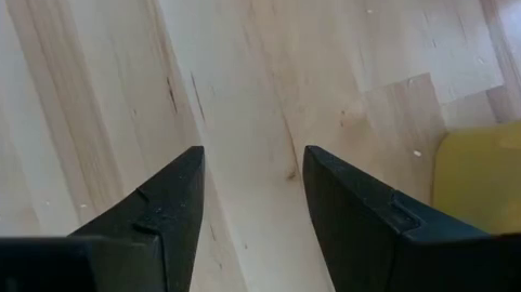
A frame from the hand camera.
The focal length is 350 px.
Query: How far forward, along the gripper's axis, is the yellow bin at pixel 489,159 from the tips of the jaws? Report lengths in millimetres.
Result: around 35 millimetres
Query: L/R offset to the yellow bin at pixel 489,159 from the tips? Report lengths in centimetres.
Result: right by 10.0 centimetres
